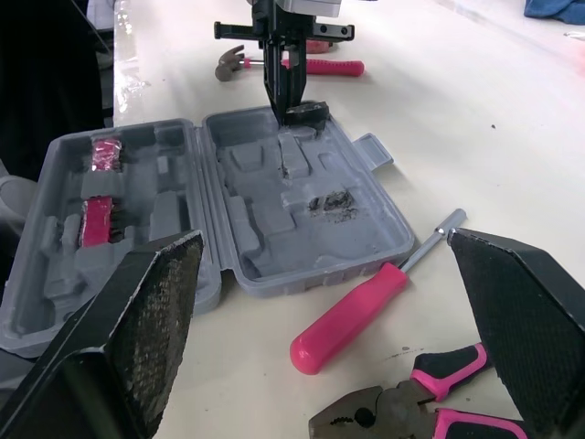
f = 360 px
i need the depth for the surface at (557, 372)
Answer: 6 centimetres
i need the depth for the surface at (400, 325)
Answer: 22 centimetres
i need the depth for the surface at (116, 37)
Answer: 53 centimetres
i need the depth for the surface at (58, 305)
Answer: 21 centimetres
